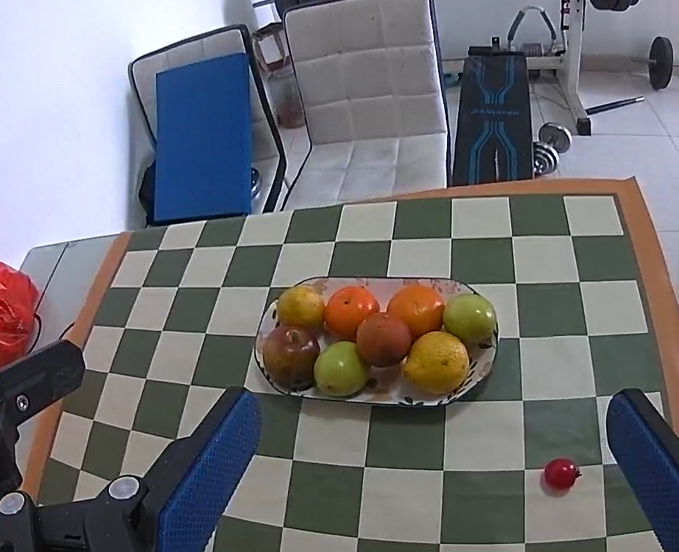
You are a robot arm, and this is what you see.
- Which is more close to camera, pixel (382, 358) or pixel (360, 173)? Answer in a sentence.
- Pixel (382, 358) is nearer the lens.
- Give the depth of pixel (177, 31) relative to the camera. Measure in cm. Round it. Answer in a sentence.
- Its depth is about 138 centimetres.
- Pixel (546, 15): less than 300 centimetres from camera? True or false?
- True
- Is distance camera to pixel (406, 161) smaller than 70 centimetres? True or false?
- False
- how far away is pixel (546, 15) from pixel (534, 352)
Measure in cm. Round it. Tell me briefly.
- Estimated: 195 centimetres.
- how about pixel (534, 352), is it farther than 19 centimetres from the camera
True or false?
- True
